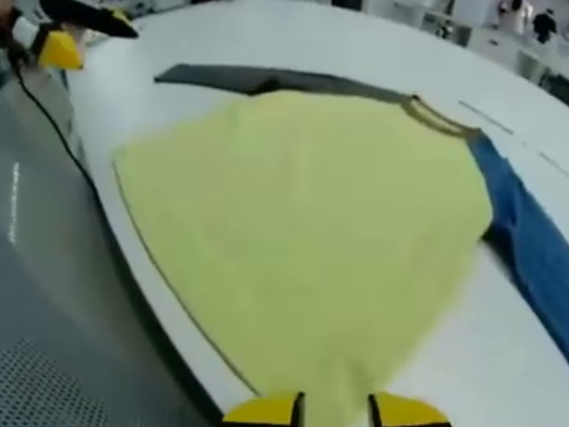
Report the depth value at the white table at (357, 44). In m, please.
It's roughly 0.72 metres from the lens.
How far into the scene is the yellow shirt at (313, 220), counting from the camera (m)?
About 0.27 metres.
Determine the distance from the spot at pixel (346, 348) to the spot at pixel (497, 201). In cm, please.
It comes to 24 centimetres.
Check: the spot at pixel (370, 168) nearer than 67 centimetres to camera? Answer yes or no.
yes
